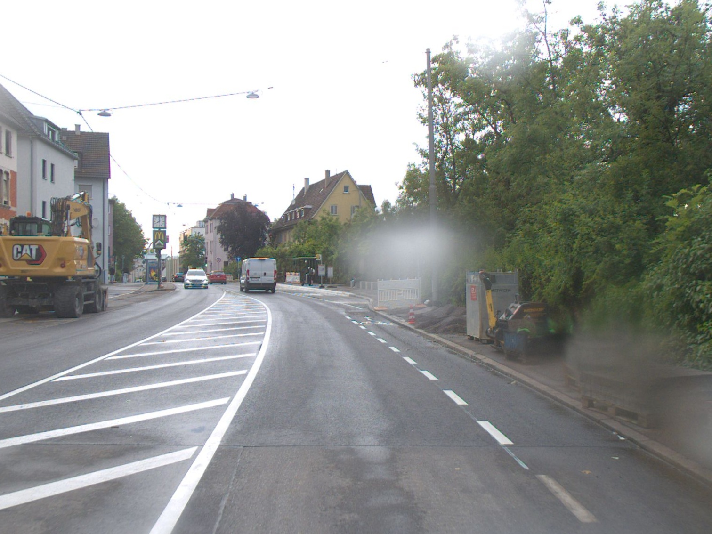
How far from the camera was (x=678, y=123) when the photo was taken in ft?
47.9

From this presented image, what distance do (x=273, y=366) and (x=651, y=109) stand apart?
32.0ft

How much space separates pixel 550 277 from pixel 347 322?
7.69 m

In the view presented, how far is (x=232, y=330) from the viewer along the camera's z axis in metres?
19.7

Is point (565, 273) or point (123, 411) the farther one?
point (565, 273)

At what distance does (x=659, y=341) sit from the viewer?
1075 centimetres

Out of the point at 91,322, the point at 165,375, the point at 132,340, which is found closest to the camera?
the point at 165,375

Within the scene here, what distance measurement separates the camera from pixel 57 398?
30.0 ft

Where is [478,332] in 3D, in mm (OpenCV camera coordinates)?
(2557, 1311, 15930)

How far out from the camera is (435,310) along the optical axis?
24637 millimetres

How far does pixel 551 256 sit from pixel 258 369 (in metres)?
9.43

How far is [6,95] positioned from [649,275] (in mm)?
54796

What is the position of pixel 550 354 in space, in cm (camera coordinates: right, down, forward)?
(313, 134, 1222)

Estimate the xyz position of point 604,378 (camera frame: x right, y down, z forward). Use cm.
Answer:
(266, 114, 813)

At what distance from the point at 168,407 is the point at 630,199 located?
9.49 m

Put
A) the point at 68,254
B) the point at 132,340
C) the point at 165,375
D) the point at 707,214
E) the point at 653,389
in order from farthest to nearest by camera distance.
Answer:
1. the point at 68,254
2. the point at 132,340
3. the point at 165,375
4. the point at 707,214
5. the point at 653,389

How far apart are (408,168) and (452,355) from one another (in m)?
31.9

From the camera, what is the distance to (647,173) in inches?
544

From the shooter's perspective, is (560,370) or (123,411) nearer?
(123,411)

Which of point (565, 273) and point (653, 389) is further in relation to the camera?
point (565, 273)

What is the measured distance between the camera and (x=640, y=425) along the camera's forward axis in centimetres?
742

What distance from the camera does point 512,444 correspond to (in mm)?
6785

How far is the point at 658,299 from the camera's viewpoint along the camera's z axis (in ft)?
39.0
